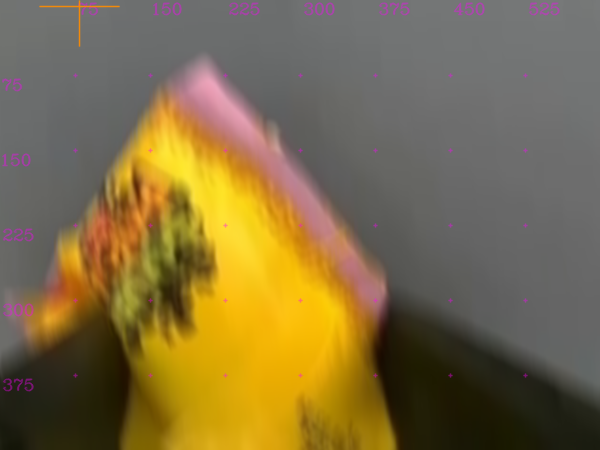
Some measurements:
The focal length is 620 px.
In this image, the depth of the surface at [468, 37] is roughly 9.5 cm.
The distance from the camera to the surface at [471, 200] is 10.2 cm.
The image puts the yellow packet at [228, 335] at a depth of 8.6 cm.
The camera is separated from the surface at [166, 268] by 8.4 cm.
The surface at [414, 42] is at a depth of 9.4 cm.
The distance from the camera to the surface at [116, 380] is 8.6 cm.
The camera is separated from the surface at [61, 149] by 9.5 cm.
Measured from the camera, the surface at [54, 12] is 8.9 cm away.
